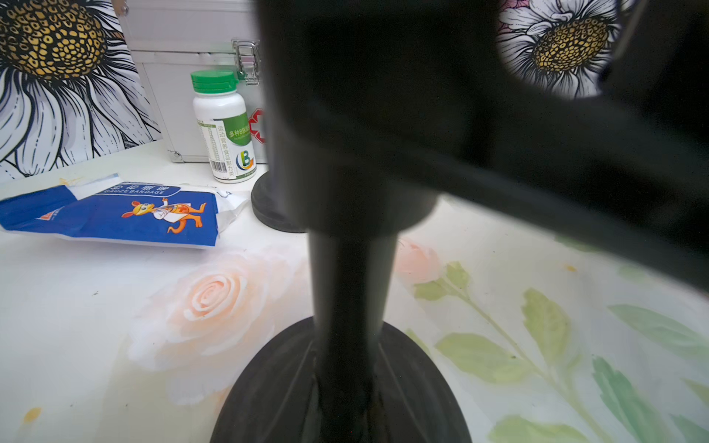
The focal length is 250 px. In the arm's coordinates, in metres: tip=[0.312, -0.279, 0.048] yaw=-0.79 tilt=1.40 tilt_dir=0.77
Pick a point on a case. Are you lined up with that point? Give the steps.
Case: at (183, 42)
Where the gripper would land if lowered straight down: (343, 410)
Gap right in the picture ≈ -0.174 m
Gap up in the picture ≈ 0.264 m
Picture right, in the arm's axes = (cos(yaw), sin(yaw)) = (cos(-0.79), sin(-0.79)) = (0.704, -0.710)
Picture up, in the arm's axes = (-sin(yaw), cos(yaw)) = (0.710, 0.704)
Move = gap right × picture right + gap up × picture up = -0.174 × (0.704, -0.710) + 0.264 × (0.710, 0.704) = (0.065, 0.309) m
Target = tip + move = (0.312, -0.279) + (0.065, 0.309) = (0.377, 0.030) m
Distance to move = √(0.065² + 0.309²) = 0.316 m
Lined up (within 0.02 m)? 0.316 ≥ 0.02, so no
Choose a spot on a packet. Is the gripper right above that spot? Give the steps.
Packet: at (115, 217)
Where the gripper would land if lowered straight down: (343, 410)
Gap right in the picture ≈ -0.177 m
Gap up in the picture ≈ 0.106 m
Picture right, in the arm's axes = (cos(yaw), sin(yaw)) = (cos(-0.79), sin(-0.79)) = (0.704, -0.710)
Picture up, in the arm's axes = (-sin(yaw), cos(yaw)) = (0.710, 0.704)
Move = gap right × picture right + gap up × picture up = -0.177 × (0.704, -0.710) + 0.106 × (0.710, 0.704) = (-0.049, 0.200) m
Target = tip + move = (0.312, -0.279) + (-0.049, 0.200) = (0.263, -0.079) m
Distance to move = √((-0.049)² + 0.200²) = 0.206 m
Lined up (within 0.02 m)? 0.206 ≥ 0.02, so no
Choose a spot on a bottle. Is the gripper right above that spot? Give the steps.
Bottle: at (224, 126)
Where the gripper would land if lowered straight down: (343, 410)
Gap right in the picture ≈ -0.130 m
Gap up in the picture ≈ 0.216 m
Picture right, in the arm's axes = (cos(yaw), sin(yaw)) = (cos(-0.79), sin(-0.79)) = (0.704, -0.710)
Picture up, in the arm's axes = (-sin(yaw), cos(yaw)) = (0.710, 0.704)
Move = gap right × picture right + gap up × picture up = -0.130 × (0.704, -0.710) + 0.216 × (0.710, 0.704) = (0.062, 0.244) m
Target = tip + move = (0.312, -0.279) + (0.062, 0.244) = (0.374, -0.035) m
Distance to move = √(0.062² + 0.244²) = 0.252 m
Lined up (within 0.02 m)? 0.252 ≥ 0.02, so no
